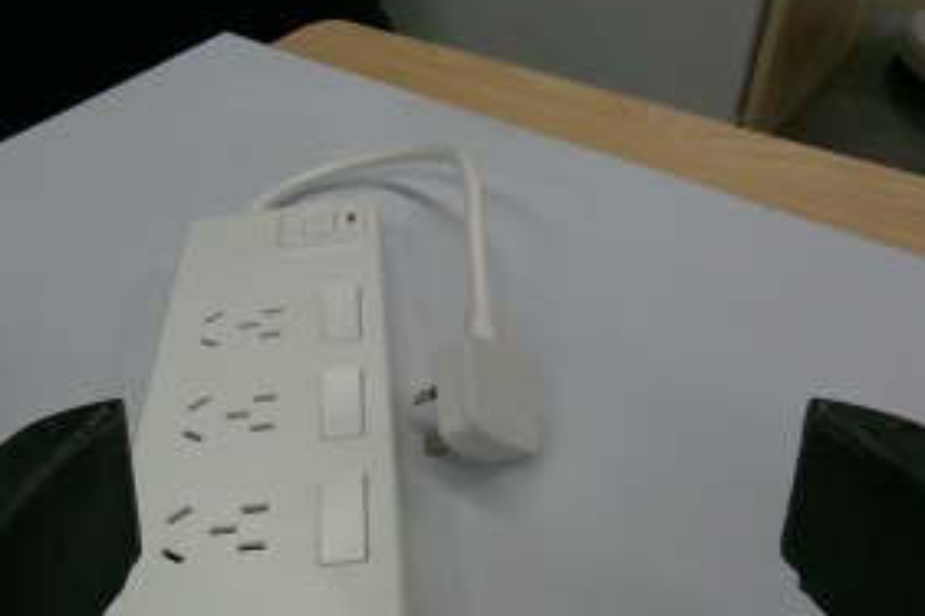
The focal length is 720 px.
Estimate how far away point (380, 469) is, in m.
0.22
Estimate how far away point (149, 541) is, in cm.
21.0
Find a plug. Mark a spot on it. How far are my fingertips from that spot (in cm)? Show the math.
Where the fingertips would meet: pixel (453, 420), depth ≈ 11.2 cm
Plug: pixel (488, 433), depth ≈ 21.9 cm
Forward = object depth - fingertip depth = 21.9 - 11.2 = 10.7 cm
Right of the fingertips ≈ 1.9 cm
Down from the fingertips ≈ 1.0 cm
Straight-line distance = √(forward² + right² + down²) = √(10.7² + 1.9² + 1.0²) = 10.9 cm
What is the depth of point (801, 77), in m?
1.42
